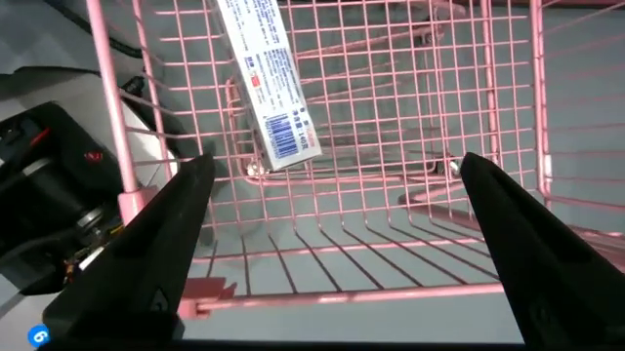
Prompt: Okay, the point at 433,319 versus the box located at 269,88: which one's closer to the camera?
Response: box located at 269,88

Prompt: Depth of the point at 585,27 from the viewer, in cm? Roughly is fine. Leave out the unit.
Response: 97

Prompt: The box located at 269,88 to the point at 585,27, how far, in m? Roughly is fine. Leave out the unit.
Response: 1.22

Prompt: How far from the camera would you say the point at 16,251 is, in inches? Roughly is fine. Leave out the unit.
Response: 28

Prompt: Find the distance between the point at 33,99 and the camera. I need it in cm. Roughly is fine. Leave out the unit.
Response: 64

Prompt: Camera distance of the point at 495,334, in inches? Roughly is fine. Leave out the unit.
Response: 41

